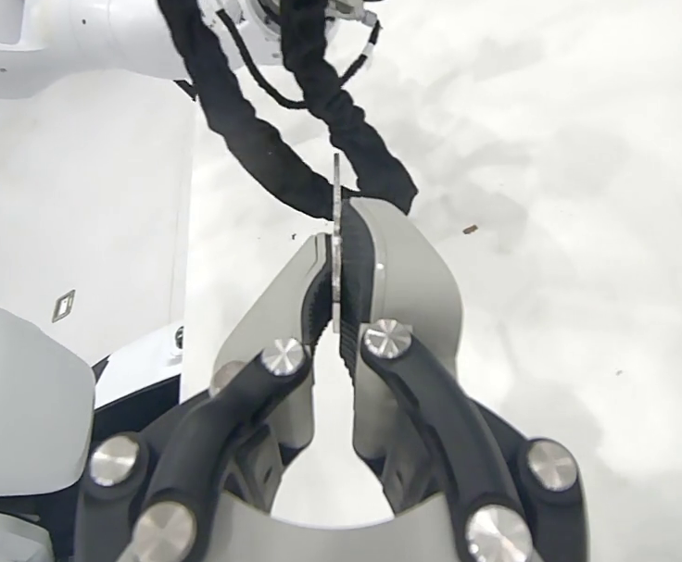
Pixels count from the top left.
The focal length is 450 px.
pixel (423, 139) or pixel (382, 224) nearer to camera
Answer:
pixel (382, 224)
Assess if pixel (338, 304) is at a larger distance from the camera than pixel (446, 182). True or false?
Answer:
false
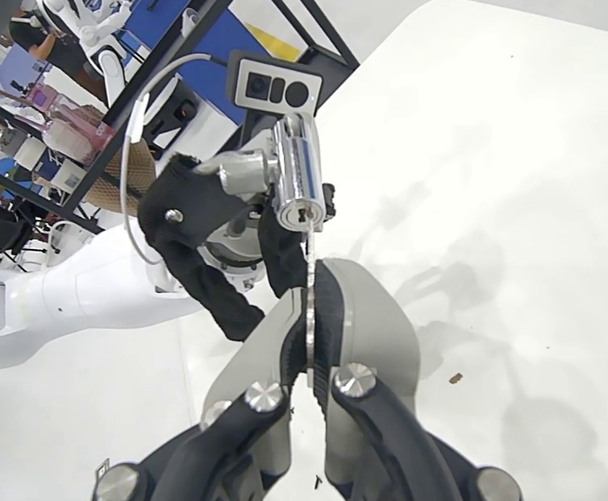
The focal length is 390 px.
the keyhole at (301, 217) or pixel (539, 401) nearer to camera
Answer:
the keyhole at (301, 217)
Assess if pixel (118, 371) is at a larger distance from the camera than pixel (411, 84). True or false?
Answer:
true
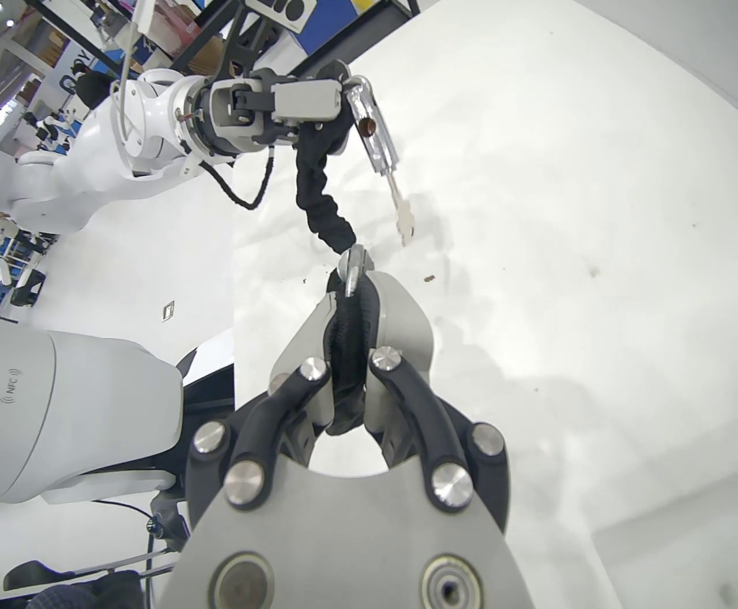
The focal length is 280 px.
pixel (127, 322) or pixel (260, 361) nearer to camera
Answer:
pixel (260, 361)
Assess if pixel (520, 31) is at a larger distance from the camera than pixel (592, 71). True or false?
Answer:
true
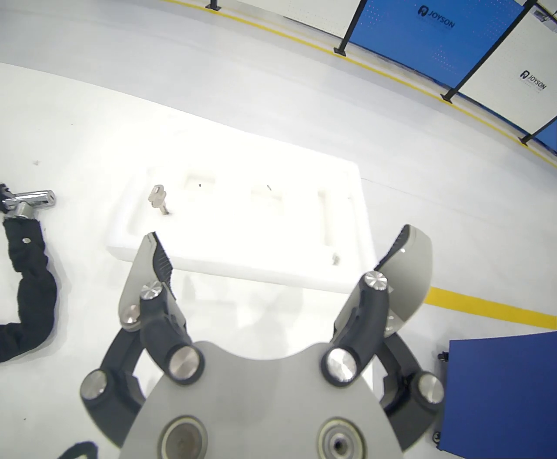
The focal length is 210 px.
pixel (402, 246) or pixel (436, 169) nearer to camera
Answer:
pixel (402, 246)
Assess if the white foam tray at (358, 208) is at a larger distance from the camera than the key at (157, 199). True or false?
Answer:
true
